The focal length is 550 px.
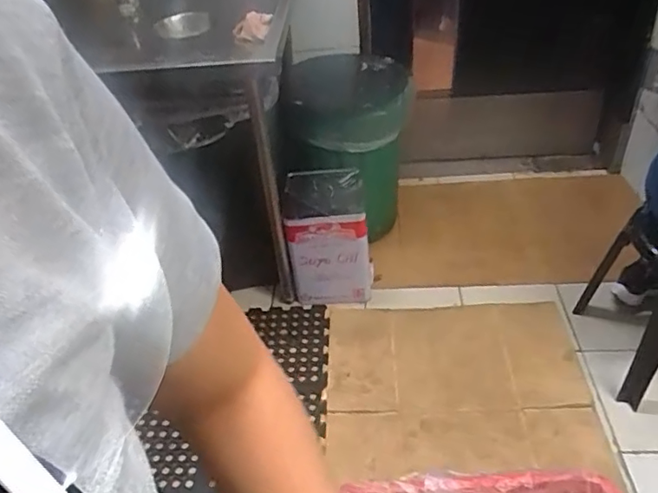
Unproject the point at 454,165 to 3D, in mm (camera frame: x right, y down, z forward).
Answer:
(522, -339, 2297)

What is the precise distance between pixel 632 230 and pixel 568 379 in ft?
1.330

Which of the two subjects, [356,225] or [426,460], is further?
[356,225]

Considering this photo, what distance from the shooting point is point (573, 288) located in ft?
5.377

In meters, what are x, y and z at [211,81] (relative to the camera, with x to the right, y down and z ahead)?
(-0.295, -0.415, 1.380)

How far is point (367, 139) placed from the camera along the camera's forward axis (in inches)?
62.80

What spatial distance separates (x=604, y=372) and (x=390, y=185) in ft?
2.541

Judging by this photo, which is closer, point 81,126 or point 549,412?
point 81,126

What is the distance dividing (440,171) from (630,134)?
0.723 m

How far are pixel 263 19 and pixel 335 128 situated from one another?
1.245 feet

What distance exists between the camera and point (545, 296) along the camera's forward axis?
5.446 ft

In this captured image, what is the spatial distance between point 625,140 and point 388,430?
4.692ft

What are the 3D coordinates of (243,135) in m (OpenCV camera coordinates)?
(-0.226, -0.293, 1.458)

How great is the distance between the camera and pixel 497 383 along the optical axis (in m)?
1.410

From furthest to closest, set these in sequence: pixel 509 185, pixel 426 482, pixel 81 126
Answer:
pixel 509 185 → pixel 426 482 → pixel 81 126

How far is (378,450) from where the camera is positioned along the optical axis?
135.8cm

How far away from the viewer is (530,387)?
1.400 m

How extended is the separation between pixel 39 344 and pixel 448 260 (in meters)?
1.851

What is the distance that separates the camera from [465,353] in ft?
4.875

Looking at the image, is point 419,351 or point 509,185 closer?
point 419,351

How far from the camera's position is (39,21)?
0.186 m

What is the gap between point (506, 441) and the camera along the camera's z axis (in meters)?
1.321

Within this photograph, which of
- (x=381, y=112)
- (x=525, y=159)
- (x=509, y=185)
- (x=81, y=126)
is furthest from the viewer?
(x=525, y=159)
